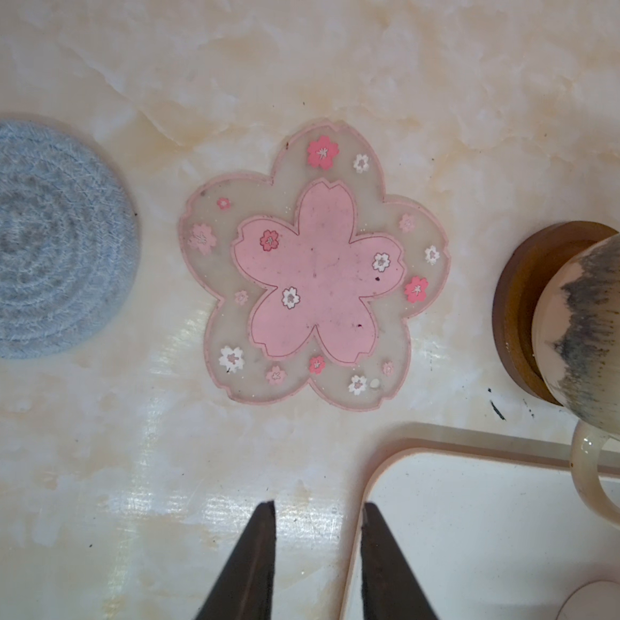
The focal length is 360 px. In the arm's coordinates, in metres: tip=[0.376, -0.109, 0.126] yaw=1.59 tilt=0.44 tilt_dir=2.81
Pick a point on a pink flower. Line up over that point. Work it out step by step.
Pink flower: pixel (322, 150)
Spot straight below the gripper: (282, 398)
Offset right in the picture ≈ 0.024 m
Offset up in the picture ≈ 0.132 m
Picture right, in the arm's axes = (cos(yaw), sin(yaw)) = (cos(1.59), sin(1.59)) = (-0.019, 1.000)
Picture up, in the arm's axes = (-sin(yaw), cos(yaw)) = (-1.000, -0.019)
Move = offset right × picture right + offset up × picture up = 0.024 × (-0.019, 1.000) + 0.132 × (-1.000, -0.019) = (-0.132, 0.021) m
New position = tip + move = (0.376, -0.109) + (-0.132, 0.021) = (0.244, -0.088) m
Length of the move = √((-0.132)² + 0.021²) = 0.134 m
Lined up before moving (within 0.02 m)? 0.134 ≥ 0.02, so no
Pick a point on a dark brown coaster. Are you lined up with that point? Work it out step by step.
Dark brown coaster: pixel (558, 242)
Spot straight below the gripper: (282, 398)
Offset right in the picture ≈ 0.168 m
Offset up in the picture ≈ 0.085 m
Picture right, in the arm's axes = (cos(yaw), sin(yaw)) = (cos(1.59), sin(1.59)) = (-0.019, 1.000)
Picture up, in the arm's axes = (-sin(yaw), cos(yaw)) = (-1.000, -0.019)
Move = offset right × picture right + offset up × picture up = 0.168 × (-0.019, 1.000) + 0.085 × (-1.000, -0.019) = (-0.088, 0.166) m
New position = tip + move = (0.376, -0.109) + (-0.088, 0.166) = (0.288, 0.057) m
Length of the move = √((-0.088)² + 0.166²) = 0.188 m
Lined up (within 0.02 m)? 0.188 ≥ 0.02, so no
